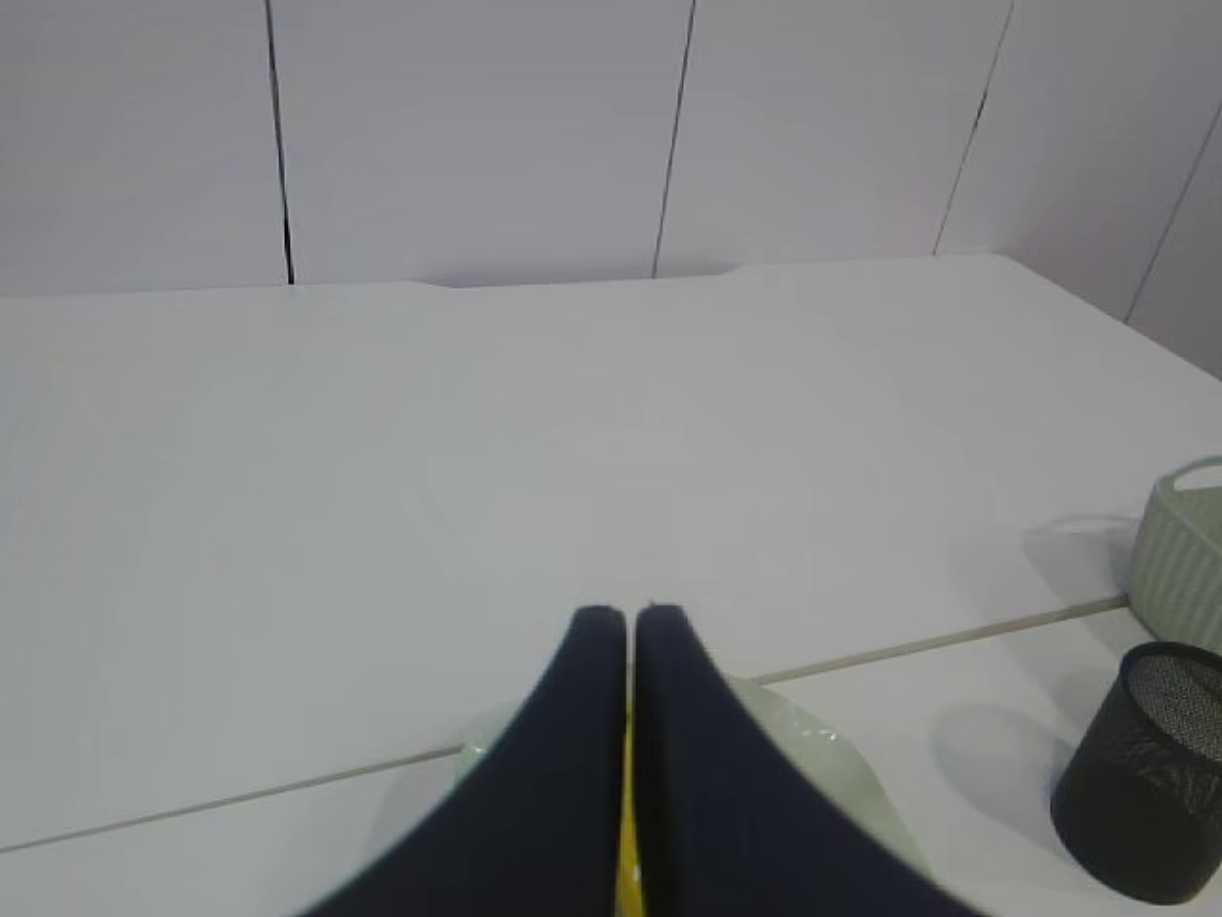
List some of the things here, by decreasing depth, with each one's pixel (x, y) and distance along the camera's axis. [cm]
- light green basket: [1177, 560]; 61.7 cm
- pale green plate: [816, 749]; 47.3 cm
- black mesh cup: [1137, 803]; 46.3 cm

